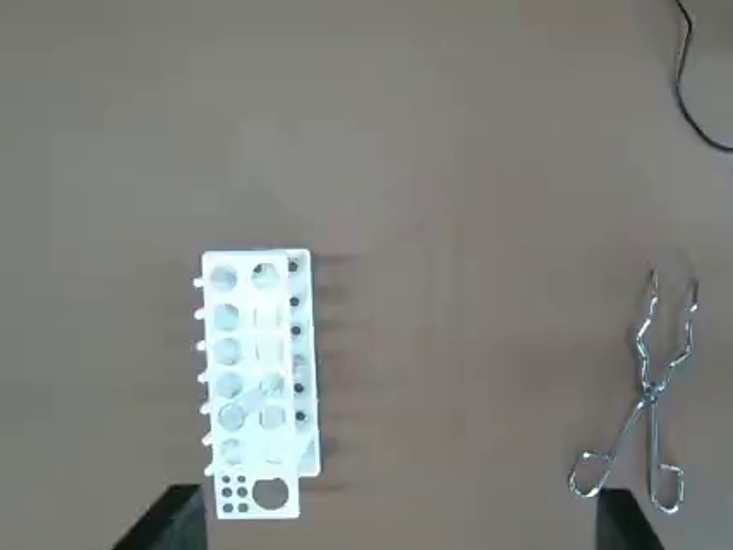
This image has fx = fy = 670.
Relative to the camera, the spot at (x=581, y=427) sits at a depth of 62.3 cm.
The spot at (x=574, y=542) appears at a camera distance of 63.4 cm.
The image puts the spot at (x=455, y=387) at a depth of 63.5 cm.
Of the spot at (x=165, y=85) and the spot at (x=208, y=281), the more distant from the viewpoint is the spot at (x=165, y=85).
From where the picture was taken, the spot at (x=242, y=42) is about 63.1 cm away.
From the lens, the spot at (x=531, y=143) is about 60.6 cm away.
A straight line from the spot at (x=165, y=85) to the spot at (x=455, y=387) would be 39.4 cm long.
